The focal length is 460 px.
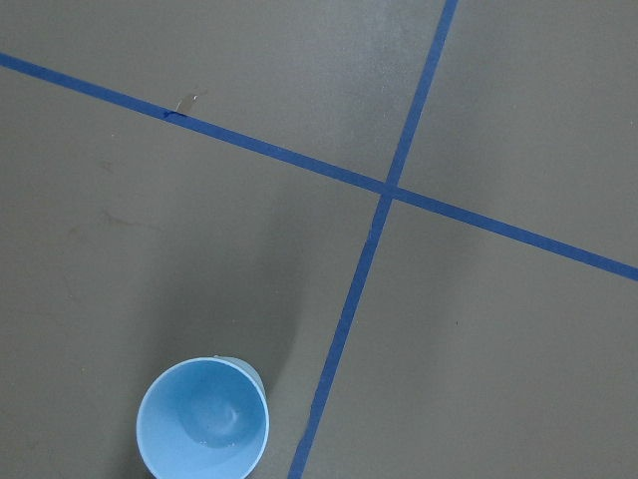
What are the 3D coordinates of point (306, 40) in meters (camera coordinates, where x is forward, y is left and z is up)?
(0.390, 0.011, 0.168)

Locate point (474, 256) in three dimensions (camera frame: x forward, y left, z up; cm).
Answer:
(37.4, -12.6, -1.5)

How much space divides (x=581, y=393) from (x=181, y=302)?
32.4cm

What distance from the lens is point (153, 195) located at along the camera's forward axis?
36.8cm

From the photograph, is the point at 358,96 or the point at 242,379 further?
the point at 358,96

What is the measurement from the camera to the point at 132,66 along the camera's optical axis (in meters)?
0.381

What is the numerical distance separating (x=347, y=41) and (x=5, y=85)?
0.284 m

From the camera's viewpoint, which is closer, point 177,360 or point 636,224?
point 177,360

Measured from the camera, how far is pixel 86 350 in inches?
13.85

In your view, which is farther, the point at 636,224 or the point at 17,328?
the point at 636,224

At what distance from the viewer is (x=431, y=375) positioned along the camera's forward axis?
0.360m

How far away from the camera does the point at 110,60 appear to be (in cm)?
38.0

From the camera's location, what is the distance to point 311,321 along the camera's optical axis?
0.361m

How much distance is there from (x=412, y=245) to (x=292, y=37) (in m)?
0.203

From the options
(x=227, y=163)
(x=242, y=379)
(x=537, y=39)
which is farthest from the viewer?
(x=537, y=39)

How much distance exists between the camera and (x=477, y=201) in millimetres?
379

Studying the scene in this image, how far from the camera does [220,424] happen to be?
0.343 meters

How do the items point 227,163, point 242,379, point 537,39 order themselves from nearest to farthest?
point 242,379
point 227,163
point 537,39

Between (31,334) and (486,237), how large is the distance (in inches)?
14.42

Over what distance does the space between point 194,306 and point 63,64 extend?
228 mm

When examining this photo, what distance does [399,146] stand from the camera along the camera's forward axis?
0.382 m

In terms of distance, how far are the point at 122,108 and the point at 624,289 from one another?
43.7 cm

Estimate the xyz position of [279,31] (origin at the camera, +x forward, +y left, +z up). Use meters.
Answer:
(0.390, 0.034, 0.175)
